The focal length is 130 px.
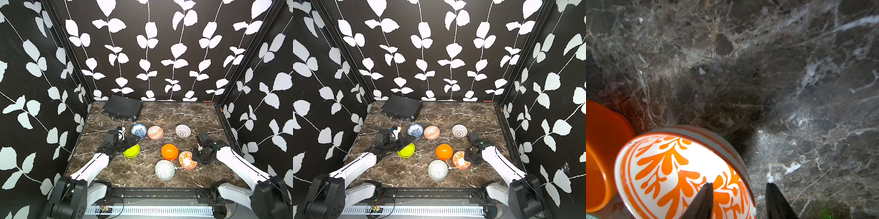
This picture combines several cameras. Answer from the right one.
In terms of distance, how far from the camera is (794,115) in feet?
0.403

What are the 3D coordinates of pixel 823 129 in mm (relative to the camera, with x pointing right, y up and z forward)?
(88, -18, 121)

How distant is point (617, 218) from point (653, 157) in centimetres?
8.8

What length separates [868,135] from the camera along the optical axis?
11.4 centimetres

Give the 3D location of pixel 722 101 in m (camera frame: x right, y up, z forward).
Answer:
(-0.010, 0.007, 0.133)

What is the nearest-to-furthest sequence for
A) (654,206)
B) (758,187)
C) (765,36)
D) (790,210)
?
1. (790,210)
2. (765,36)
3. (654,206)
4. (758,187)

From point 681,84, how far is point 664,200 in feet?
0.376

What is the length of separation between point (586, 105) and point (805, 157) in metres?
0.217

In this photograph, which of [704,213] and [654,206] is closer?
[704,213]

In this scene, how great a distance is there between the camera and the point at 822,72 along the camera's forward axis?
0.108m

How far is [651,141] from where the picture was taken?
10.6cm

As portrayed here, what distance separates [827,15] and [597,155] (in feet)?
0.674

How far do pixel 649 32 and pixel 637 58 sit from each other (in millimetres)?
28

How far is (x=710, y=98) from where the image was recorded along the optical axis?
13.5 cm

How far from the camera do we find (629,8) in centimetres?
12.5

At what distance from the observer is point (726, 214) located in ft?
0.413

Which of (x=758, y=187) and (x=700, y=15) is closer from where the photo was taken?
(x=700, y=15)

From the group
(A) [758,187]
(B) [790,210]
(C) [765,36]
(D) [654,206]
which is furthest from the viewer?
(A) [758,187]

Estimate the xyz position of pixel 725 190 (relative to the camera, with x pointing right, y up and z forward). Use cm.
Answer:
(-0.7, -8.2, 13.8)

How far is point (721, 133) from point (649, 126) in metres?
0.089

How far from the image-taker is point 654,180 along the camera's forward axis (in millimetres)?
134

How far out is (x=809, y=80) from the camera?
112mm
